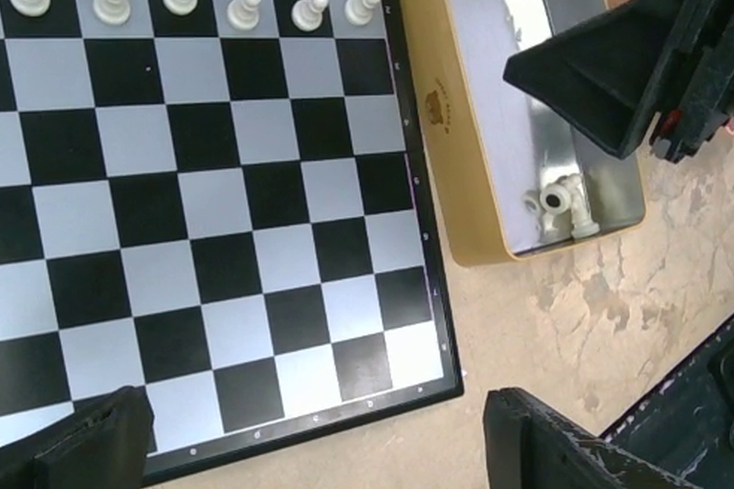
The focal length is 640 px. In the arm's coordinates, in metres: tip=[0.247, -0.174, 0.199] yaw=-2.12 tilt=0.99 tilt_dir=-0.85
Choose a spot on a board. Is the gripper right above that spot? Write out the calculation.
Board: at (123, 202)
Spot straight below the gripper: (189, 378)
Gap right in the image ~ -0.033 m
Gap up in the image ~ 0.079 m
Image right, in the arm's axes = (cos(yaw), sin(yaw)) = (cos(-2.12), sin(-2.12)) = (-0.522, -0.853)
Image up, in the arm's axes = (-sin(yaw), cos(yaw)) = (0.853, -0.522)
Move = gap right * image right + gap up * image up = -0.033 * (-0.522, -0.853) + 0.079 * (0.853, -0.522) = (0.085, -0.013) m
Target = tip + move = (0.247, -0.174) + (0.085, -0.013) = (0.332, -0.187) m
Distance to move = sqrt(0.085**2 + (-0.013)**2) = 0.086 m
Lined up (within 0.02 m)? 0.086 >= 0.02, so no
